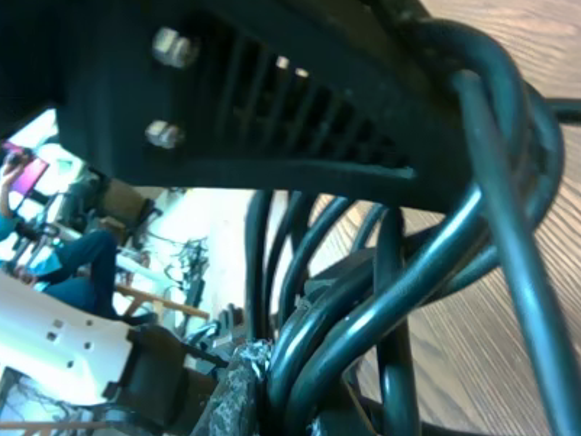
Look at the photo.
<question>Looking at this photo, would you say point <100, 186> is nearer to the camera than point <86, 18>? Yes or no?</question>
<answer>no</answer>
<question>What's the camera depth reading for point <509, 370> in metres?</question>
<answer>0.324 metres</answer>
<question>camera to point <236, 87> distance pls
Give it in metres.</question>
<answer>0.084 metres</answer>
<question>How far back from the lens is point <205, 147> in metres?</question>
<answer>0.095 metres</answer>
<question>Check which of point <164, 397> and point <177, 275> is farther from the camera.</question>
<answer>point <177, 275></answer>
